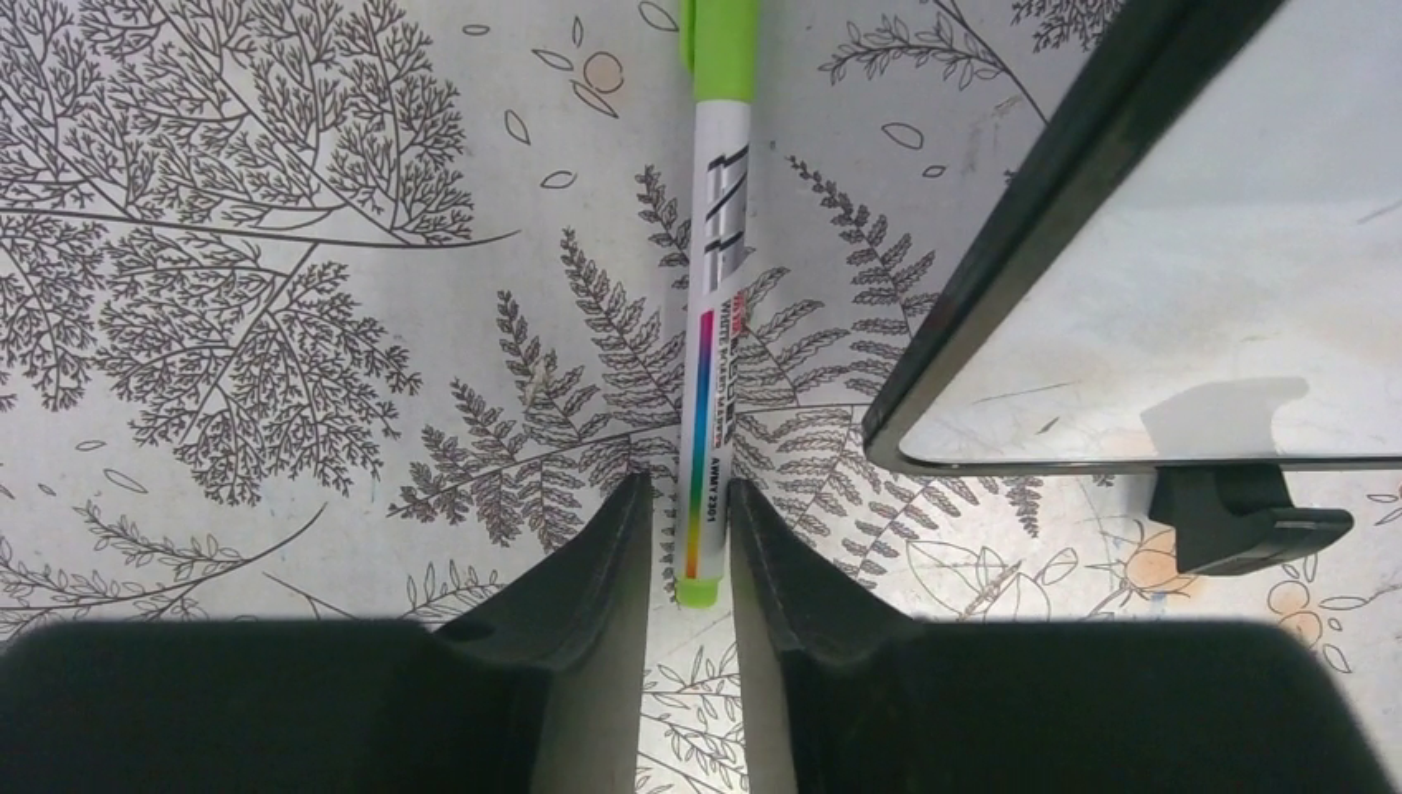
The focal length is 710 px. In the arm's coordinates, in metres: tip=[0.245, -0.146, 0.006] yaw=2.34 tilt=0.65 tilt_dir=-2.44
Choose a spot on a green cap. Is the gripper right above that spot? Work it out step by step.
Green cap: pixel (718, 62)
Where the gripper would land: (694, 494)
Error right in the picture ≈ 0.004 m
Error up in the picture ≈ 0.081 m
Picture right, in the arm's axes = (cos(yaw), sin(yaw)) = (cos(2.34), sin(2.34)) = (-0.696, 0.718)
Picture up, in the arm's axes = (-sin(yaw), cos(yaw)) = (-0.718, -0.696)
Move = error right · picture right + error up · picture up = 0.004 · (-0.696, 0.718) + 0.081 · (-0.718, -0.696) = (-0.061, -0.054) m
New position = tip + move = (0.245, -0.146) + (-0.061, -0.054) = (0.184, -0.200) m
Length of the move = √((-0.061)² + (-0.054)²) = 0.081 m
Lined up (within 0.02 m)? 0.081 ≥ 0.02, so no
